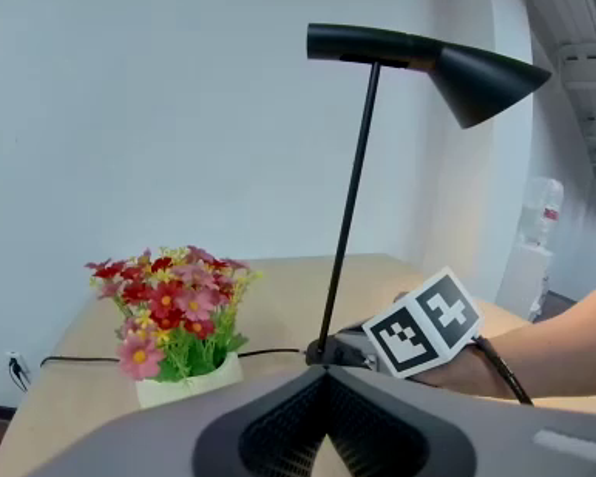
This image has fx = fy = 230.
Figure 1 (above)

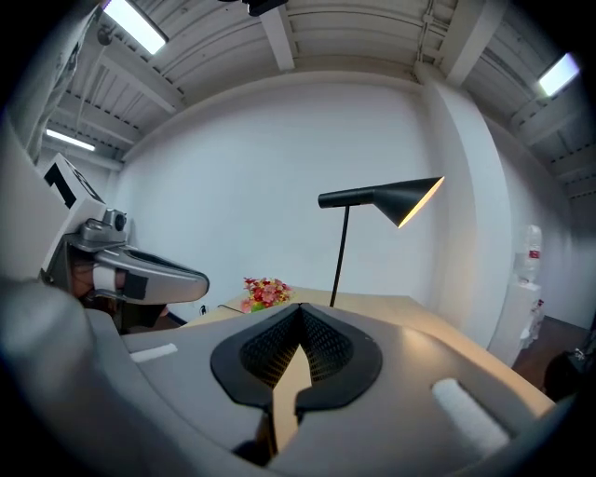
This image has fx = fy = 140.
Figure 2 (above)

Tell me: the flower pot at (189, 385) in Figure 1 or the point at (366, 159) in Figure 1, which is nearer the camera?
the flower pot at (189, 385) in Figure 1
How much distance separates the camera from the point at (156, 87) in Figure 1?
552 mm
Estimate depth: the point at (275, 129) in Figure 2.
988 mm
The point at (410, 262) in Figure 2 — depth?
754 mm
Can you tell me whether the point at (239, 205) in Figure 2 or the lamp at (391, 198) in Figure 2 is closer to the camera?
the lamp at (391, 198) in Figure 2
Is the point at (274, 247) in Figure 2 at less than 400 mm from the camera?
no
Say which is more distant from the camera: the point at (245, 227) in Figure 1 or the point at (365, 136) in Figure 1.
the point at (245, 227) in Figure 1
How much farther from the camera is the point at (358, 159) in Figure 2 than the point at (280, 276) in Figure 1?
228 mm
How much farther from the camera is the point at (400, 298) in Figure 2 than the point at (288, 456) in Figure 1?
626 mm
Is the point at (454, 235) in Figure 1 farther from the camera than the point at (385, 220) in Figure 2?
yes
